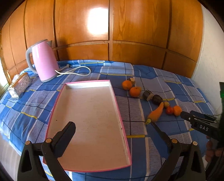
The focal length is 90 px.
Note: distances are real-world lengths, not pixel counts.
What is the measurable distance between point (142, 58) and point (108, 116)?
18.10 inches

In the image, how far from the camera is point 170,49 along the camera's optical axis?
0.426m

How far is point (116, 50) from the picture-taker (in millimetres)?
483

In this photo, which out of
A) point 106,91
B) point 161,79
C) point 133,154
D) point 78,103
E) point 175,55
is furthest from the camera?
point 175,55

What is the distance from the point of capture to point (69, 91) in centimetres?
31.4

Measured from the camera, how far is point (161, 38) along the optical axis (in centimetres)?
38.7

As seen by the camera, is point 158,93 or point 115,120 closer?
point 115,120

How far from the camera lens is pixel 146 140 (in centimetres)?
18.5

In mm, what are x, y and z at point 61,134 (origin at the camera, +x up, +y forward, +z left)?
(-39, 70, 50)

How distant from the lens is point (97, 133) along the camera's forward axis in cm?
19.8

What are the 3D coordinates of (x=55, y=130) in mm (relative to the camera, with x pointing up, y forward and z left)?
(-94, 187, 154)

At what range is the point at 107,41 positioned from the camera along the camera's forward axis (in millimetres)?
450

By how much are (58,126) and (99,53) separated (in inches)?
18.75

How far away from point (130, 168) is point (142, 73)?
0.436m

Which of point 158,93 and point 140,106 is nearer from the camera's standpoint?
point 140,106

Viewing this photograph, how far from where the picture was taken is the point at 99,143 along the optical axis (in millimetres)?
178
